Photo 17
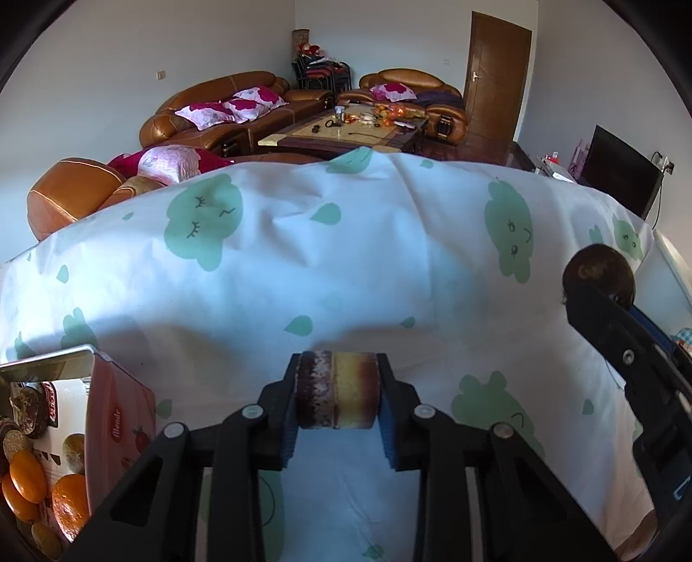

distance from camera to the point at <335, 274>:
12 centimetres.
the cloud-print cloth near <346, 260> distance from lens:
12 centimetres.
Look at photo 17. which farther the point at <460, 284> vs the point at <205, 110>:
The point at <205, 110>.
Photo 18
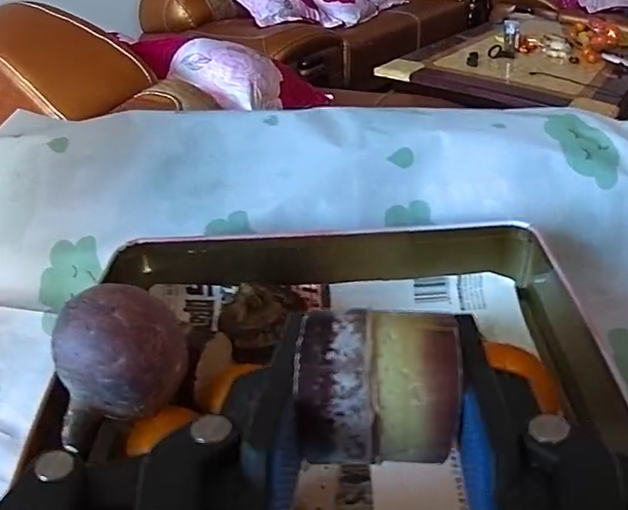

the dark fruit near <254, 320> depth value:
23 centimetres.
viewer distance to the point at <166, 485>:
7 centimetres.
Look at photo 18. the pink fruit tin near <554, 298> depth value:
21 centimetres.
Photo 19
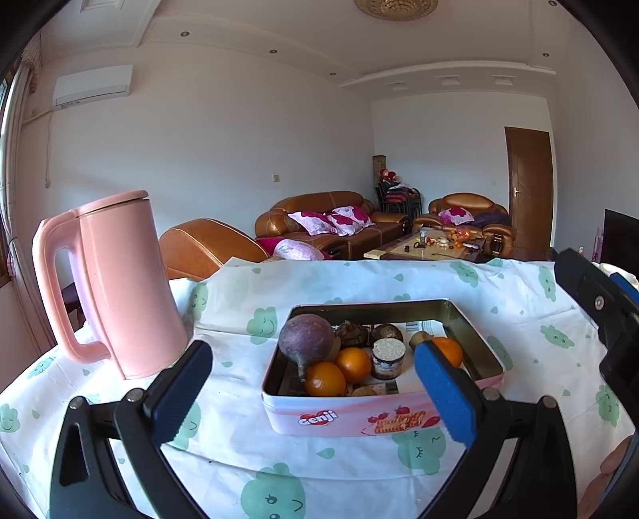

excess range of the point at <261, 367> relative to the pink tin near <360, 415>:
10 centimetres.
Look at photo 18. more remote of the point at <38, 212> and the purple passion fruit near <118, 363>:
The point at <38, 212>.
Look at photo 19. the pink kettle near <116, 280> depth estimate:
21 centimetres.
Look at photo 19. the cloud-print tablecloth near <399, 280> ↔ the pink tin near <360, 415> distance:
22 centimetres.
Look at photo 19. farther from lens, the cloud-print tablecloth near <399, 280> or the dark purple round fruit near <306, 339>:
The cloud-print tablecloth.
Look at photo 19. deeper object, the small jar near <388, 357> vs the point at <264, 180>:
The point at <264, 180>.
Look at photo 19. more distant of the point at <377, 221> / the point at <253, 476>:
The point at <377, 221>.
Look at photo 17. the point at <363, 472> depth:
10 centimetres.
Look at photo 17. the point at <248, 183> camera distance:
13 centimetres.
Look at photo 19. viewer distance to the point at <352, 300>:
32 centimetres.
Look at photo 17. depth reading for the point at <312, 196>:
13 centimetres.
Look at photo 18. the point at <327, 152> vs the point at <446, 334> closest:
The point at <446, 334>.
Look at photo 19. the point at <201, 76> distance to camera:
179 centimetres.
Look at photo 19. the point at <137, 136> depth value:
154 centimetres.
